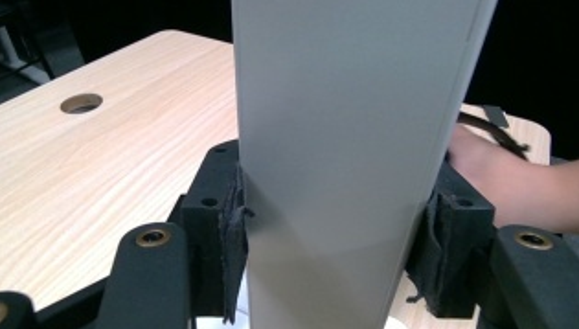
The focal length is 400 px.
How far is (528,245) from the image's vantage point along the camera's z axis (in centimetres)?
7.0

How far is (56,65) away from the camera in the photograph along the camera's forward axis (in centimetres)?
190.1

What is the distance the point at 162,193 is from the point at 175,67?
263 millimetres

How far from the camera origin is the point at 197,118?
18.39 inches

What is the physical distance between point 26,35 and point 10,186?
1.468 m

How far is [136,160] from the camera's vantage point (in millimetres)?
405

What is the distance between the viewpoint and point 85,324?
2.66 inches

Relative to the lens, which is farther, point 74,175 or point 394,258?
point 74,175

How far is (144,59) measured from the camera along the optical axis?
1.929 ft

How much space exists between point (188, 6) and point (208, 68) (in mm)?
680

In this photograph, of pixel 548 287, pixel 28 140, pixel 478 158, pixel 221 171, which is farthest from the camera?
pixel 28 140

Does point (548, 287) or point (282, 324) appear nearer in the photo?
point (548, 287)

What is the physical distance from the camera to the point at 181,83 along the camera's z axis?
534mm

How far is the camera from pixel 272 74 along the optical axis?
0.074 m

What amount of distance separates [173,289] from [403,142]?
0.048 m

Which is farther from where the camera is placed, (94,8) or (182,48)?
(94,8)

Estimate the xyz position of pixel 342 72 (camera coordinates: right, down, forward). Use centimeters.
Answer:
(0.9, -1.6, 7.1)

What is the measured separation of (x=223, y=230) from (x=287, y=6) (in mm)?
43

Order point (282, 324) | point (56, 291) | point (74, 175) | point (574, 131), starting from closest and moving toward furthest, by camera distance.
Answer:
point (282, 324)
point (56, 291)
point (74, 175)
point (574, 131)

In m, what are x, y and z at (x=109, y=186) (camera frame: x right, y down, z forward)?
(-0.170, 0.021, 0.376)

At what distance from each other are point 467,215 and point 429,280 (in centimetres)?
1.8

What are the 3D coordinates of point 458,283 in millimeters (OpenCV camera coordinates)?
(35, 24, 82)

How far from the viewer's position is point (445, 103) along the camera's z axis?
7.0cm
